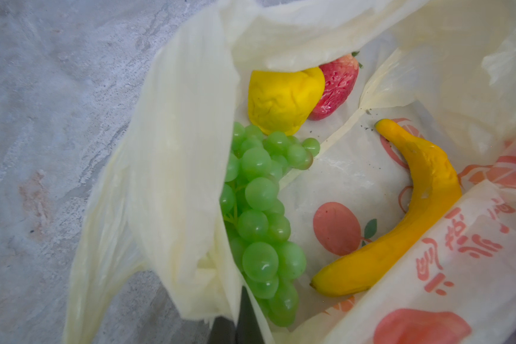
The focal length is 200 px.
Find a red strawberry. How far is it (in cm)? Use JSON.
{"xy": [341, 70], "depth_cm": 19.6}
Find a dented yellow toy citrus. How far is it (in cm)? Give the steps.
Pixel: (285, 95)
Edges: (248, 104), (319, 100)
Apparent size = sqrt((319 - 248)^2 + (104 - 100)^2) = 71 px
Physical size: about 6.1 cm
Distance from the camera = focal length * physical size / apparent size = 200 * 6.1 / 71 = 17.2 cm
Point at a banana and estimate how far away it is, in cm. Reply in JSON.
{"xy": [353, 274], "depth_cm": 13.8}
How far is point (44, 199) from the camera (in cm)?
16.2
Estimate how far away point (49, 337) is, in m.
0.13
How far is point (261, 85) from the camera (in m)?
0.17
